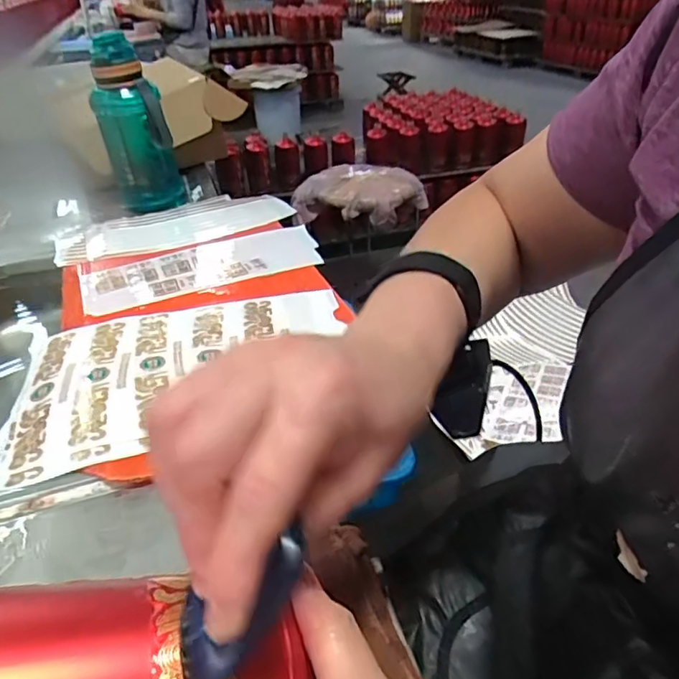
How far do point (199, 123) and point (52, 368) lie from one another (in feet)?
1.918

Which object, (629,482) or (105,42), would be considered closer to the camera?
(629,482)

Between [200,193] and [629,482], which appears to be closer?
[629,482]

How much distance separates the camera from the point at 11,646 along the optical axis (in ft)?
0.632

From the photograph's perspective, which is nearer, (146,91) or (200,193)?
(146,91)

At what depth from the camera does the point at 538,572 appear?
31.5 cm

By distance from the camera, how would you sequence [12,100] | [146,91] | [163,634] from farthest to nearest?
[12,100] → [146,91] → [163,634]

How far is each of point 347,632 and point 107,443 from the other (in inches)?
10.83

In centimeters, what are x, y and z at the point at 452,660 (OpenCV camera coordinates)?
(7.9, 22.4, 38.9)

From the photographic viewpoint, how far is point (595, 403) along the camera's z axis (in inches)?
9.84

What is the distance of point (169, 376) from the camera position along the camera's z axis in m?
0.481

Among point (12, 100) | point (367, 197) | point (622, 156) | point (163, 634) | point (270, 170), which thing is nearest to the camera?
point (163, 634)

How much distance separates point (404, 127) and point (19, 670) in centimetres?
218.6

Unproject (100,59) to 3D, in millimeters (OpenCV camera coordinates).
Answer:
(-313, -367, 730)

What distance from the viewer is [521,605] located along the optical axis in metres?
0.330

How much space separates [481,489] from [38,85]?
1.263 metres

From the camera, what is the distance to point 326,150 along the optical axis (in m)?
2.146

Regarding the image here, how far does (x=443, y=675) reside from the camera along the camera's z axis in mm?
386

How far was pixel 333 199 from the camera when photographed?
1591mm

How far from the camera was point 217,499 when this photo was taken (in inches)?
6.97

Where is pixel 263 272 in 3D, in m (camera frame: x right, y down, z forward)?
(-0.088, -0.078, 0.646)

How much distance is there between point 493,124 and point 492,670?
219.9 cm

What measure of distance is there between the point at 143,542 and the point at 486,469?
24.6cm
